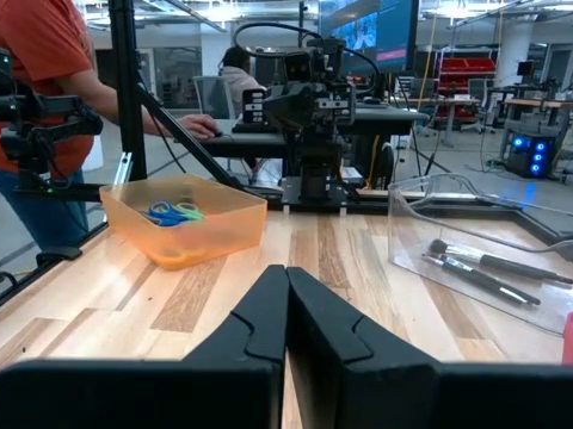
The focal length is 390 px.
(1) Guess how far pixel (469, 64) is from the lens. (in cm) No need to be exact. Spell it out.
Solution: Four hundred eighty-four centimetres.
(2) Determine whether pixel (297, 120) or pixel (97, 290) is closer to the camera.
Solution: Pixel (97, 290).
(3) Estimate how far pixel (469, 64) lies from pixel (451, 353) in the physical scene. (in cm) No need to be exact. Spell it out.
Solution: Five hundred twenty-six centimetres.
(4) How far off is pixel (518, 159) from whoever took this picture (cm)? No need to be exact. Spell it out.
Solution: Four hundred eighty-three centimetres.
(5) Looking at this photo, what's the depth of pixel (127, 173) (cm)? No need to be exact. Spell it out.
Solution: Seventy-two centimetres.
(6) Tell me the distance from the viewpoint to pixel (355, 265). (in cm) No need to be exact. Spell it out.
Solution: Fifty-five centimetres.
